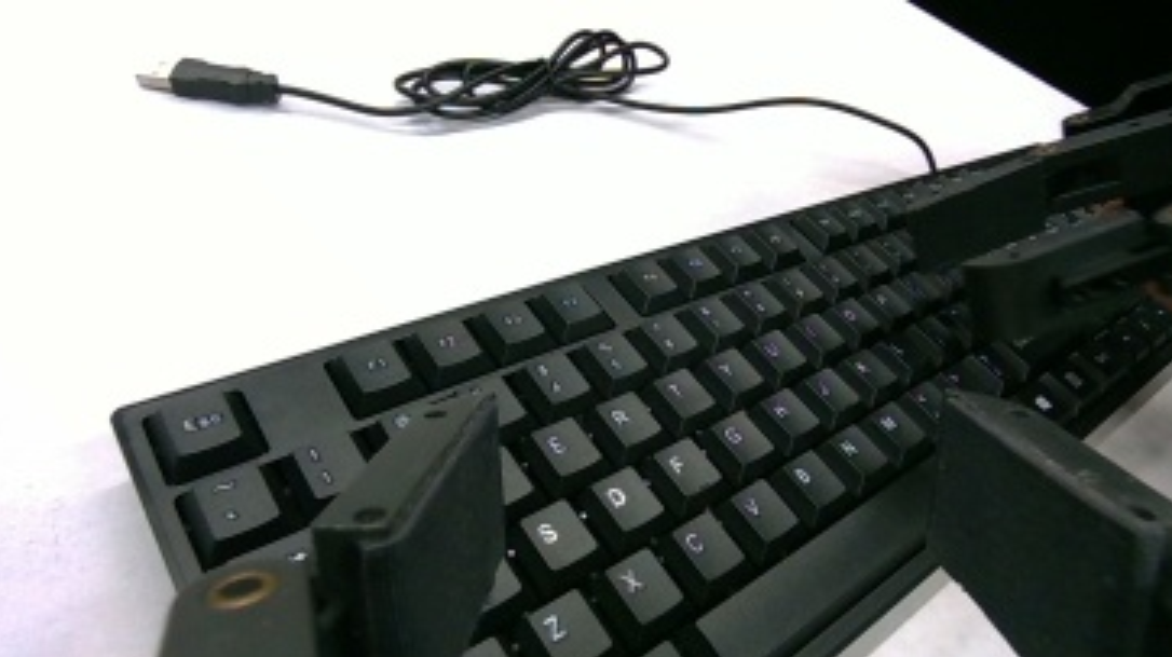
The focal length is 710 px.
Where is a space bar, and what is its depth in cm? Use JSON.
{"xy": [746, 635], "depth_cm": 15.1}
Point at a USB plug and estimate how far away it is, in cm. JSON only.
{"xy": [199, 79], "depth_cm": 25.5}
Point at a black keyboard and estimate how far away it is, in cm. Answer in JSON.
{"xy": [723, 373], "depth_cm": 19.7}
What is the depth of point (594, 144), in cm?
30.7
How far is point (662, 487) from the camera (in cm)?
17.1
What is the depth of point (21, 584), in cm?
13.9
